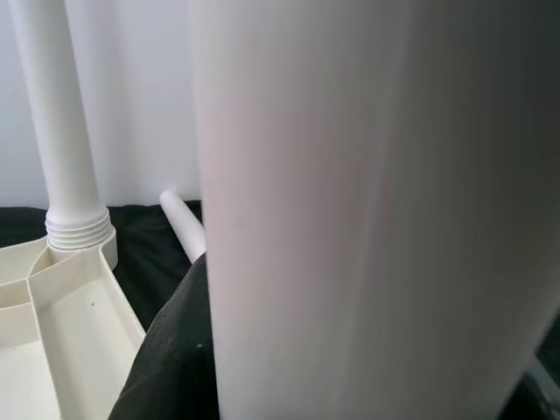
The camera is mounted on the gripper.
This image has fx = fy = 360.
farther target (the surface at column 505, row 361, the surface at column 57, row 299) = surface at column 57, row 299
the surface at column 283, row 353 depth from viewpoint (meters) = 0.064
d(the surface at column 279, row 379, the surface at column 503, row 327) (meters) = 0.040
